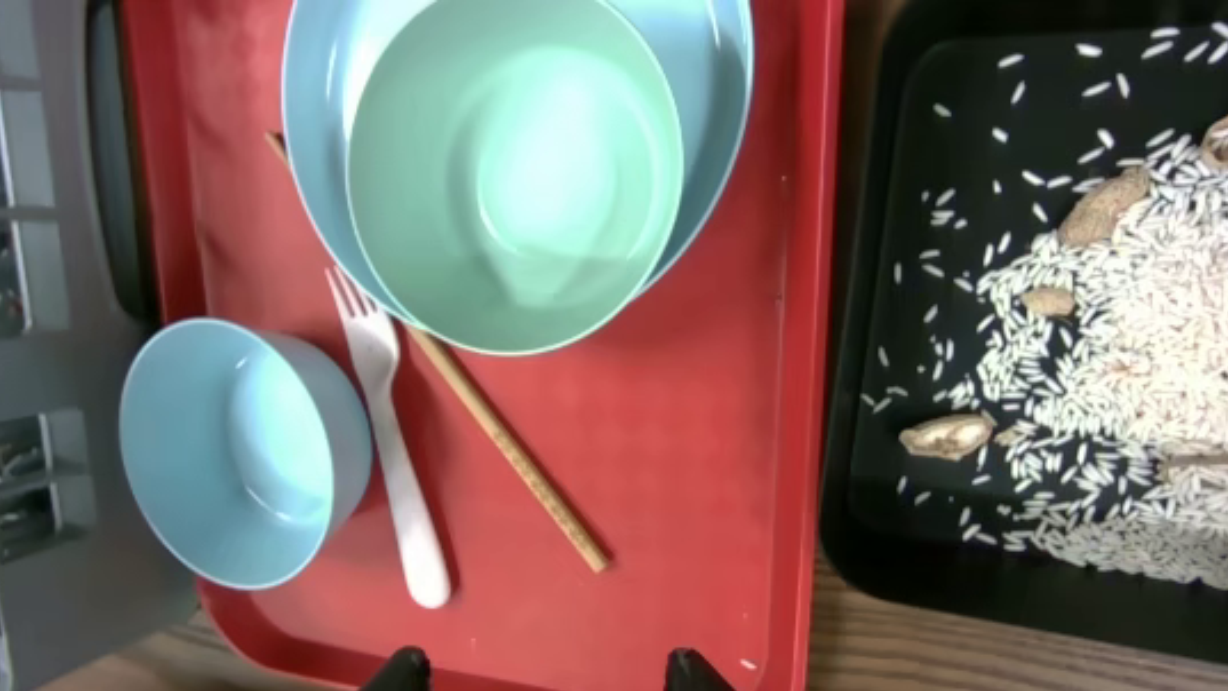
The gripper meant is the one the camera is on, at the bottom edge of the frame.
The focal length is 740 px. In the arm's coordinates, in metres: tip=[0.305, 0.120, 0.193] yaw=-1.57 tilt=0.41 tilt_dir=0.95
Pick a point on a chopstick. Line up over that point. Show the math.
Chopstick: pixel (556, 506)
Spot straight below the gripper: (727, 407)
Error right in the image ≈ -0.067 m
Error up in the image ≈ -0.047 m
Image right, in the arm's axes = (cos(yaw), sin(yaw)) = (cos(-1.57), sin(-1.57)) = (0.001, -1.000)
Image up, in the arm's axes = (-sin(yaw), cos(yaw)) = (1.000, 0.001)
Move = error right × image right + error up × image up = -0.067 × (0.001, -1.000) + (-0.047) × (1.000, 0.001) = (-0.047, 0.067) m
Target = tip + move = (0.305, 0.120) + (-0.047, 0.067) = (0.258, 0.187) m
Length of the move = √((-0.047)² + 0.067²) = 0.082 m
Lined up before moving (within 0.02 m)? 0.082 ≥ 0.02, so no
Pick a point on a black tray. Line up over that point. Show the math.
Black tray: pixel (897, 550)
Spot straight below the gripper: (727, 407)
Error right in the image ≈ 0.063 m
Error up in the image ≈ -0.046 m
Image right, in the arm's axes = (cos(yaw), sin(yaw)) = (cos(-1.57), sin(-1.57)) = (0.001, -1.000)
Image up, in the arm's axes = (-sin(yaw), cos(yaw)) = (1.000, 0.001)
Move = error right × image right + error up × image up = 0.063 × (0.001, -1.000) + (-0.046) × (1.000, 0.001) = (-0.046, -0.063) m
Target = tip + move = (0.305, 0.120) + (-0.046, -0.063) = (0.259, 0.057) m
Length of the move = √((-0.046)² + (-0.063)²) = 0.078 m
Lined up before moving (within 0.02 m)? 0.078 ≥ 0.02, so no
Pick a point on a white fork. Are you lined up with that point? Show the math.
White fork: pixel (373, 358)
Spot straight below the gripper: (727, 407)
Error right in the image ≈ -0.152 m
Error up in the image ≈ 0.011 m
Image right, in the arm's axes = (cos(yaw), sin(yaw)) = (cos(-1.57), sin(-1.57)) = (0.001, -1.000)
Image up, in the arm's axes = (-sin(yaw), cos(yaw)) = (1.000, 0.001)
Move = error right × image right + error up × image up = -0.152 × (0.001, -1.000) + 0.011 × (1.000, 0.001) = (0.011, 0.152) m
Target = tip + move = (0.305, 0.120) + (0.011, 0.152) = (0.316, 0.272) m
Length of the move = √(0.011² + 0.152²) = 0.152 m
Lined up (within 0.02 m)? 0.152 ≥ 0.02, so no
